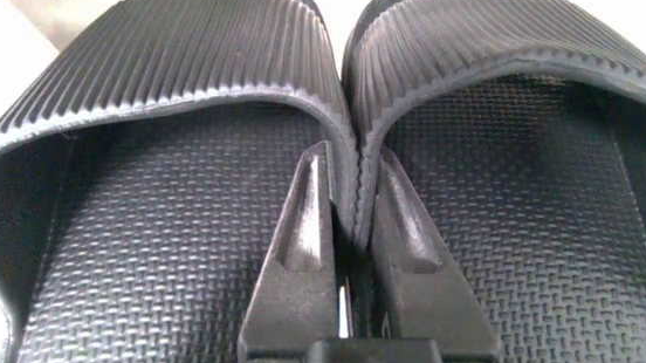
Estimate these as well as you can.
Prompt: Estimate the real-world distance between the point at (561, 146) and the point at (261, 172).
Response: 4.1 inches.

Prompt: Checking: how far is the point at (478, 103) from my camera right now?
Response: 5.5 inches.

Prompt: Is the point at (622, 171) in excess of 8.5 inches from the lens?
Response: No.

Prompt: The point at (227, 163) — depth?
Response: 5.0 inches.

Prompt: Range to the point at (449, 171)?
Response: 5.1 inches.

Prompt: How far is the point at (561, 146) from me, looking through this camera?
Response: 5.2 inches.

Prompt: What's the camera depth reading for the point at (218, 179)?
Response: 4.9 inches.

